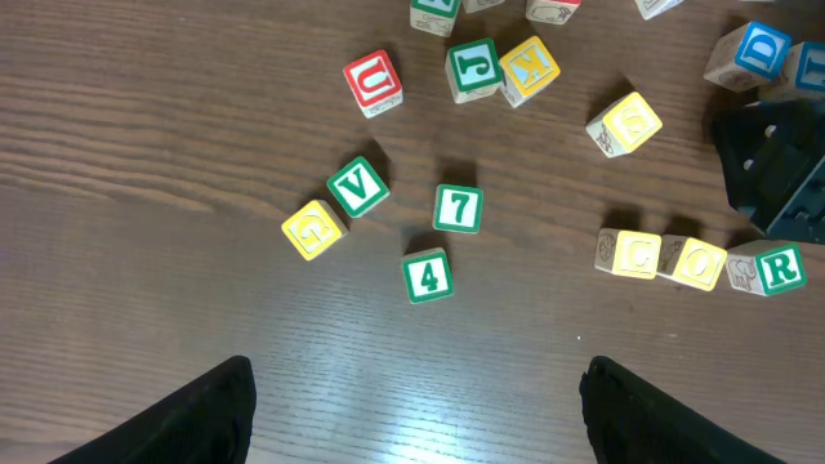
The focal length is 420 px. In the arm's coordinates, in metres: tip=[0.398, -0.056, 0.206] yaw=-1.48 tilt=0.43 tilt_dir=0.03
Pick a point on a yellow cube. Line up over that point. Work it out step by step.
Yellow cube: at (313, 230)
Going straight down, the gripper lands at: (406, 276)
Error right in the picture: about -0.061 m
Error up in the picture: about 0.031 m
Picture right, in the arm's axes = (cos(yaw), sin(yaw)) = (cos(-1.48), sin(-1.48)) = (0.091, -0.996)
Picture up, in the arm's axes = (-sin(yaw), cos(yaw)) = (0.996, 0.091)
Move = error right * picture right + error up * picture up = -0.061 * (0.091, -0.996) + 0.031 * (0.996, 0.091) = (0.025, 0.064) m
Goal = tip + move = (0.398, -0.056) + (0.025, 0.064) = (0.423, 0.008) m
Length of the move = sqrt(0.025^2 + 0.064^2) = 0.069 m
Lined up before moving (within 0.02 m)? 0.069 >= 0.02, so no
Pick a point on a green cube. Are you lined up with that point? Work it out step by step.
Green cube: at (459, 200)
Going straight down, the gripper lands at: (406, 276)
Error right in the picture: about 0.035 m
Error up in the picture: about 0.050 m
Picture right, in the arm's axes = (cos(yaw), sin(yaw)) = (cos(-1.48), sin(-1.48)) = (0.091, -0.996)
Picture up, in the arm's axes = (-sin(yaw), cos(yaw)) = (0.996, 0.091)
Move = error right * picture right + error up * picture up = 0.035 * (0.091, -0.996) + 0.050 * (0.996, 0.091) = (0.053, -0.030) m
Goal = tip + move = (0.398, -0.056) + (0.053, -0.030) = (0.451, -0.086) m
Length of the move = sqrt(0.053^2 + (-0.030)^2) = 0.061 m
Lined up (within 0.02 m)? 0.061 >= 0.02, so no
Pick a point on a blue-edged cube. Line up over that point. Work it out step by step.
Blue-edged cube: at (749, 56)
Going straight down, the gripper lands at: (406, 276)
Error right in the picture: about 0.223 m
Error up in the picture: about 0.147 m
Picture right, in the arm's axes = (cos(yaw), sin(yaw)) = (cos(-1.48), sin(-1.48)) = (0.091, -0.996)
Picture up, in the arm's axes = (-sin(yaw), cos(yaw)) = (0.996, 0.091)
Move = error right * picture right + error up * picture up = 0.223 * (0.091, -0.996) + 0.147 * (0.996, 0.091) = (0.167, -0.209) m
Goal = tip + move = (0.398, -0.056) + (0.167, -0.209) = (0.565, -0.265) m
Length of the move = sqrt(0.167^2 + (-0.209)^2) = 0.268 m
Lined up before moving (within 0.02 m)? 0.268 >= 0.02, so no
